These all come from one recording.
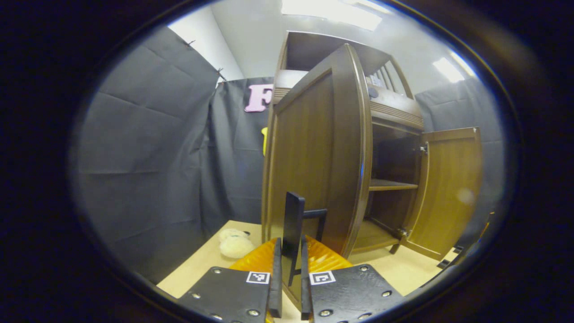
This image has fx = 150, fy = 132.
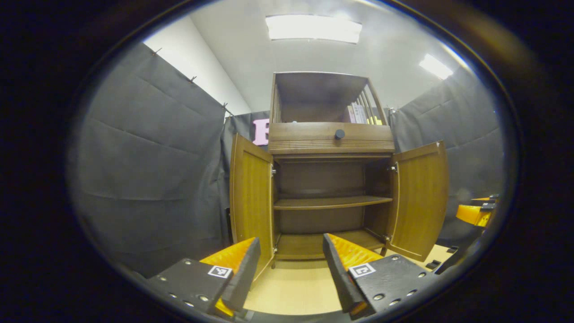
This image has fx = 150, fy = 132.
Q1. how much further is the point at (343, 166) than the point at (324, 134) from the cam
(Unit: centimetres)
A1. 31.5 cm.

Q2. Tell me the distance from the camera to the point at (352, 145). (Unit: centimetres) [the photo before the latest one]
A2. 10.6 cm.

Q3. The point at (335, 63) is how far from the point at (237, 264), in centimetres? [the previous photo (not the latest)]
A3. 23.0 cm.

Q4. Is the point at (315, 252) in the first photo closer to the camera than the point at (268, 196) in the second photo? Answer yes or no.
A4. Yes.

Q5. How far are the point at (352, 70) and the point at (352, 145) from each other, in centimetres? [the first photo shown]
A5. 8.3 cm.

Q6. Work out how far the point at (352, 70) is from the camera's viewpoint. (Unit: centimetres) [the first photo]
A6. 9.5 cm.

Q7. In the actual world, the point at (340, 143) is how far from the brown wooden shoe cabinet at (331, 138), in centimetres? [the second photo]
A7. 4.4 cm.

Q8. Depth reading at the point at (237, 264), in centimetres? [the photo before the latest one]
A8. 6.9 cm.

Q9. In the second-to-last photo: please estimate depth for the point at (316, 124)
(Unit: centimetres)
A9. 16.0 cm.

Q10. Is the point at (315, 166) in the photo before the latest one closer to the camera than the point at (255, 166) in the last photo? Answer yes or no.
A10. Yes.

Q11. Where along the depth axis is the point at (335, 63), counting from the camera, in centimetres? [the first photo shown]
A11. 11.9 cm.

